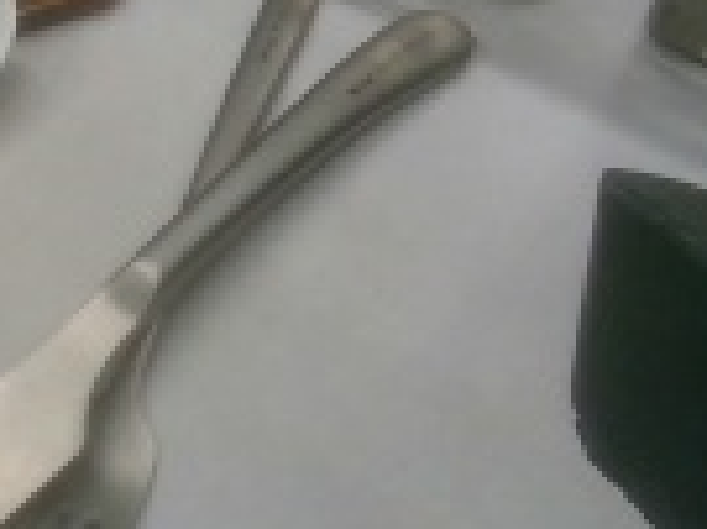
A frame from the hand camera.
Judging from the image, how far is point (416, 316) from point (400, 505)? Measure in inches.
1.6in.
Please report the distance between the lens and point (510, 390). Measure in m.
0.229m.
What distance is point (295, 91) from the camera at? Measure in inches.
10.7in.
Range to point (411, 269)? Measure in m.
0.244m.
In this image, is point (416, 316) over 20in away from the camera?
Nope.
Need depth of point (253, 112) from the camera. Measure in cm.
26.4cm.
